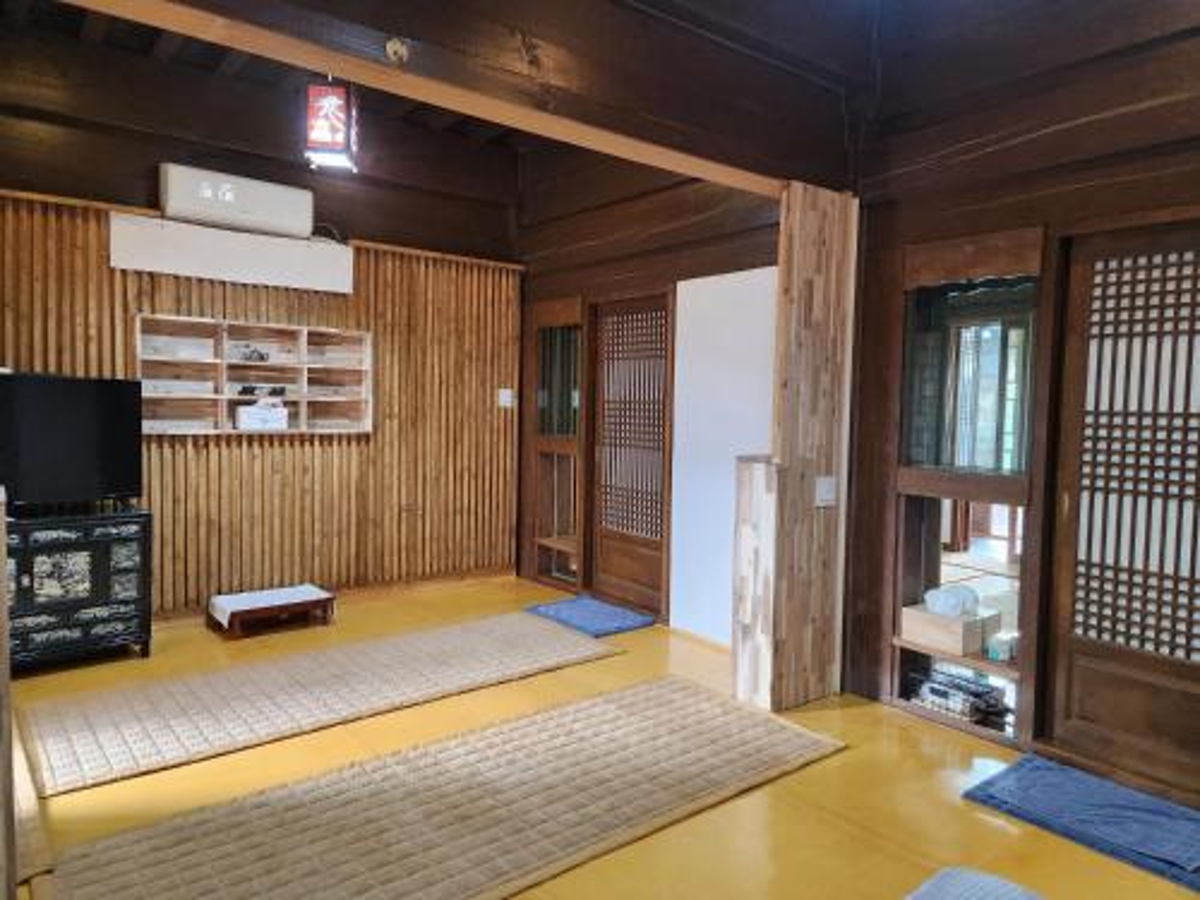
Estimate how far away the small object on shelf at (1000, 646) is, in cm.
371.8
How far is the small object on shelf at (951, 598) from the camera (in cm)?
389.6
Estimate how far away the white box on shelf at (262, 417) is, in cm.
550.4
